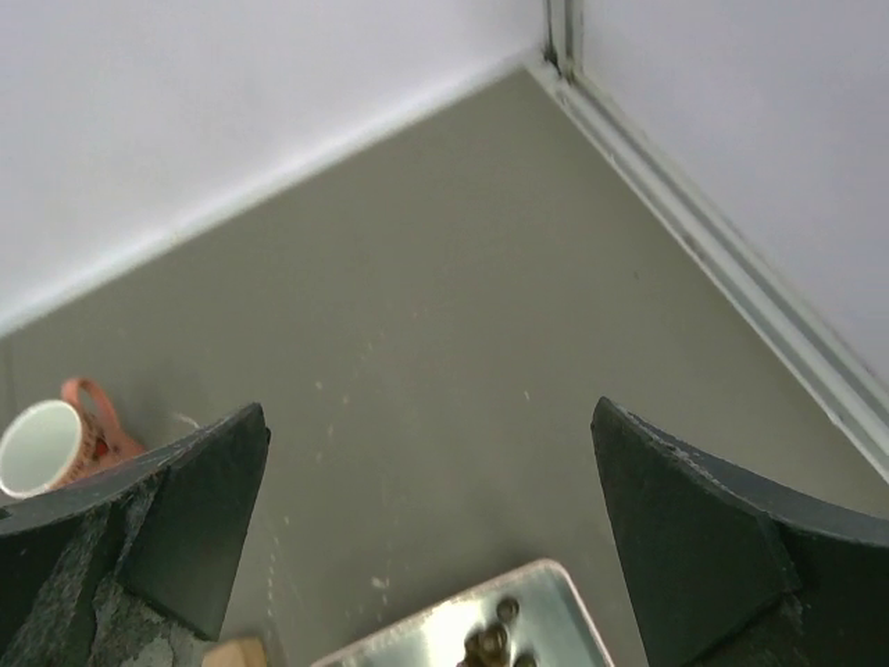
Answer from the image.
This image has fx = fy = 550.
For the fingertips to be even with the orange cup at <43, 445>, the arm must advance 4.7 in.
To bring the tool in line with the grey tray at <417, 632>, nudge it left.
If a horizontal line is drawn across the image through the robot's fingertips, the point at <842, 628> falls below it.
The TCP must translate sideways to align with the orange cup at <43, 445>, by 11.7 in left.
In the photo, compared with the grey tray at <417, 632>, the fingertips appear higher.
